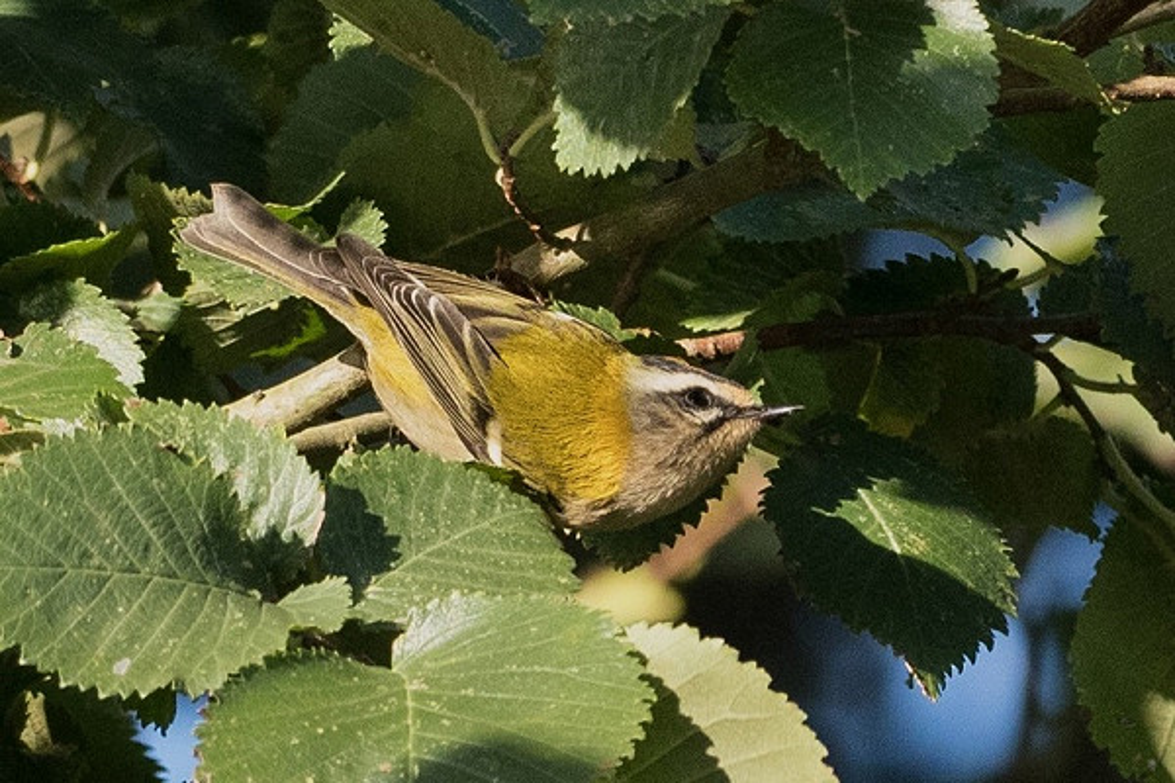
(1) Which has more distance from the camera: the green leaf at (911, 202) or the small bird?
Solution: The small bird.
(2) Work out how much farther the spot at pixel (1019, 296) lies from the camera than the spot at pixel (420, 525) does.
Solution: 8.1 cm.
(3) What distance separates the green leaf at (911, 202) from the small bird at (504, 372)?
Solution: 9.8 cm.
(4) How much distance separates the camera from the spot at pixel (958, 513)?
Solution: 37.4 cm.
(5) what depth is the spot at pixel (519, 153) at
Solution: 38.3 cm.
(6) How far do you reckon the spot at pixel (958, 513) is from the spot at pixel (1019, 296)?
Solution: 4.7 cm.
